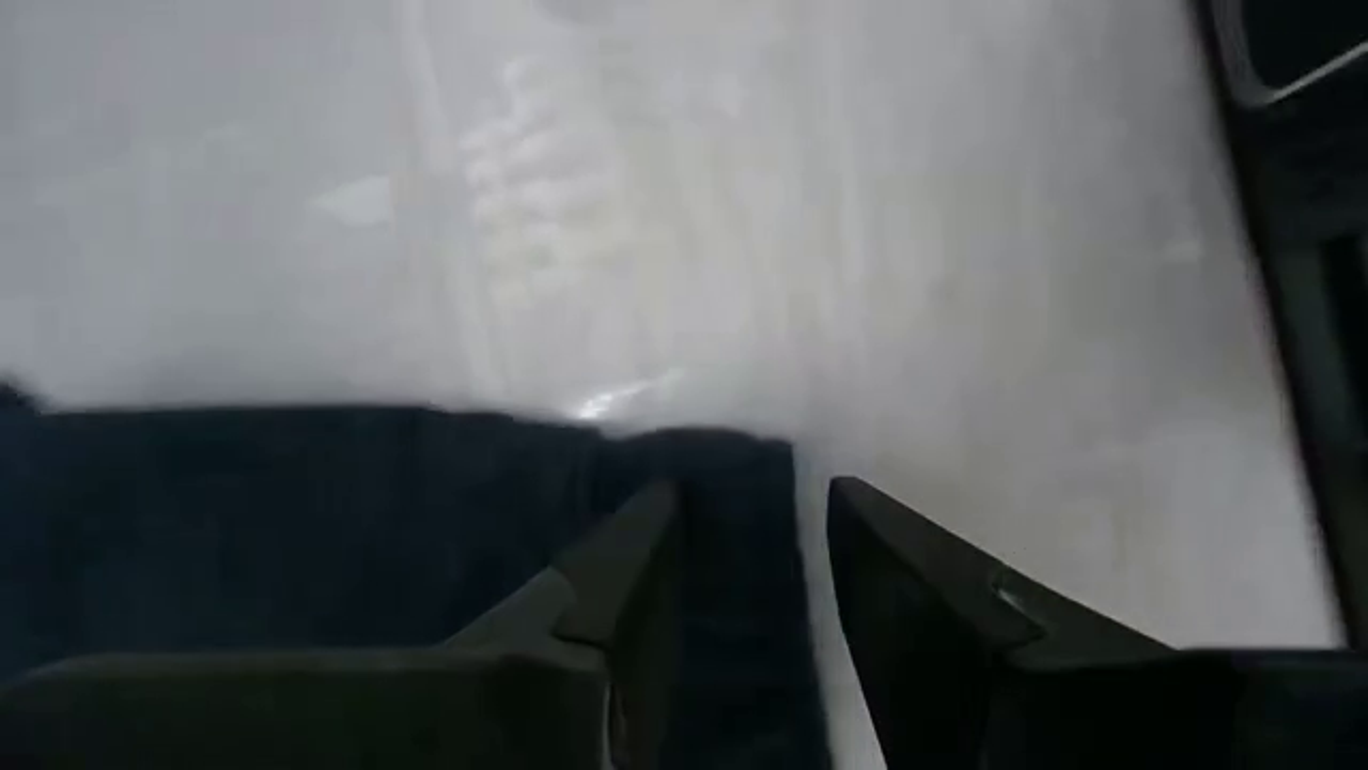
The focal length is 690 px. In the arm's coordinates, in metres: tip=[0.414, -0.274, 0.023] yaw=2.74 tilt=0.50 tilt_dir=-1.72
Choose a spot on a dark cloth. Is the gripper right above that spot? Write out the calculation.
Dark cloth: at (216, 527)
Where the gripper would land: (758, 509)
Error right in the image ≈ -0.101 m
Error up in the image ≈ -0.004 m
Image right, in the arm's axes = (cos(yaw), sin(yaw)) = (cos(2.74), sin(2.74)) = (-0.920, 0.391)
Image up, in the arm's axes = (-sin(yaw), cos(yaw)) = (-0.391, -0.920)
Move = error right × image right + error up × image up = -0.101 × (-0.920, 0.391) + (-0.004) × (-0.391, -0.920) = (0.094, -0.036) m
New position = tip + move = (0.414, -0.274) + (0.094, -0.036) = (0.508, -0.310) m
Length of the move = √(0.094² + (-0.036)²) = 0.101 m
Lined up (within 0.02 m)? 0.101 ≥ 0.02, so no
